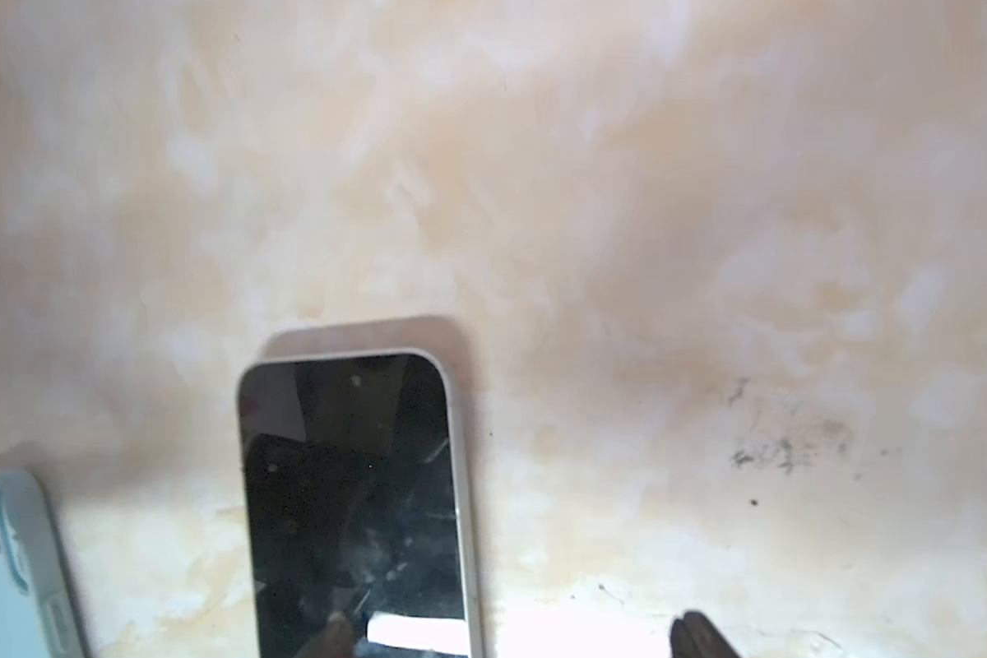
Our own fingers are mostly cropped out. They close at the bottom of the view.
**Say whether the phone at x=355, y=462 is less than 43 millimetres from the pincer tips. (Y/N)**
N.

